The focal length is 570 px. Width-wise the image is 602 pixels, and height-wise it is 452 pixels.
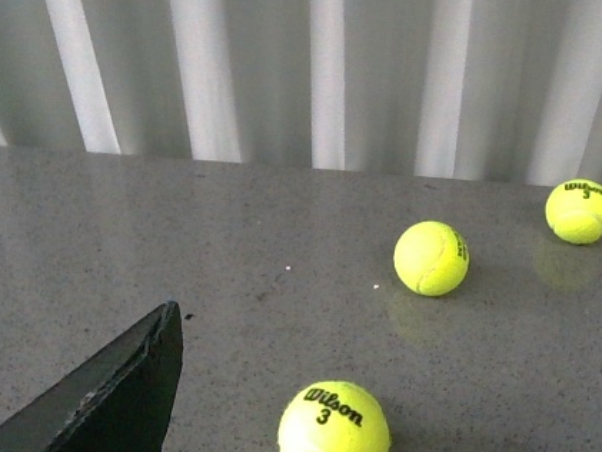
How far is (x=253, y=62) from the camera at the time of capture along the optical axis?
2.195 ft

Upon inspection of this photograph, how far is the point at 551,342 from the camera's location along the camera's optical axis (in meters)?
0.462

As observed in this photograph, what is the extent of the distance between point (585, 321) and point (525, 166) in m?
0.251

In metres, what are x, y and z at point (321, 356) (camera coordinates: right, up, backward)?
(0.017, -0.103, -0.455)

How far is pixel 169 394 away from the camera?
0.097 m

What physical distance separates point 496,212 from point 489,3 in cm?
23.0

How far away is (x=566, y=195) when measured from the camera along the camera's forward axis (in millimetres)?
556

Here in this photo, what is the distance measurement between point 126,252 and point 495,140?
1.413ft

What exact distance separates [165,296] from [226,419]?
0.150m

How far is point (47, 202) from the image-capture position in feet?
2.163

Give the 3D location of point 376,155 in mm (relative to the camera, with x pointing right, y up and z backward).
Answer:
(95, 88, -705)

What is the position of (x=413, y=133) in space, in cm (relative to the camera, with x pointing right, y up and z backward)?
(13.7, 11.2, -67.8)

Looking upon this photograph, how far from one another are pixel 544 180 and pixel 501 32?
19.6 cm

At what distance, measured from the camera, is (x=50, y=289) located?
53.2 centimetres

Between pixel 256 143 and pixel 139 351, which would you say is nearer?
pixel 139 351

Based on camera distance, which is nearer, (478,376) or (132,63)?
(478,376)

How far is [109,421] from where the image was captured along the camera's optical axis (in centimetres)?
7.9

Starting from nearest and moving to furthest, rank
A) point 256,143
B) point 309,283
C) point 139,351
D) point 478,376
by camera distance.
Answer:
point 139,351 < point 478,376 < point 309,283 < point 256,143

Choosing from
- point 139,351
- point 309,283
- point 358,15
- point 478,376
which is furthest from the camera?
point 358,15

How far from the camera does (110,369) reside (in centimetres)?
8.3

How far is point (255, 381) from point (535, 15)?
1.533 ft

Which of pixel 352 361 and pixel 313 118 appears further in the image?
pixel 313 118

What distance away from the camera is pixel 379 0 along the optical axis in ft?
1.966
